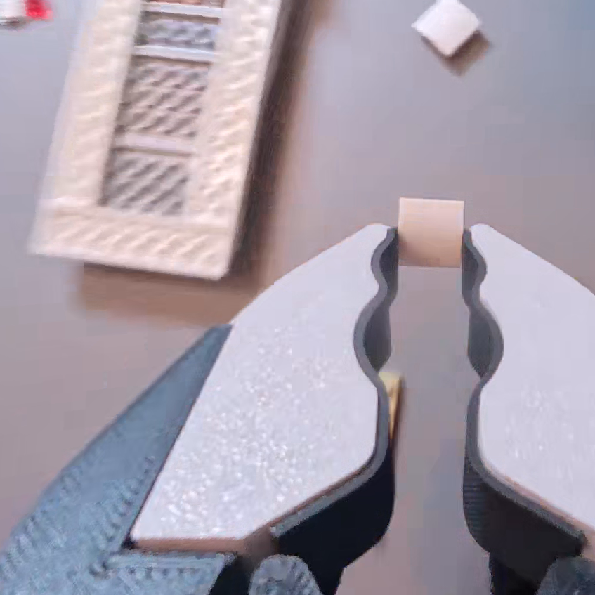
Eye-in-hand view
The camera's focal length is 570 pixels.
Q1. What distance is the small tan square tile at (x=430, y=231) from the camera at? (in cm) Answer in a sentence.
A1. Looking through the camera, the small tan square tile at (x=430, y=231) is about 14 centimeters away.

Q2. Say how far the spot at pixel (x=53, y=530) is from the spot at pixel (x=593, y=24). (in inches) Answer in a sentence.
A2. A string stretched from the spot at pixel (x=53, y=530) to the spot at pixel (x=593, y=24) would measure 8 inches.

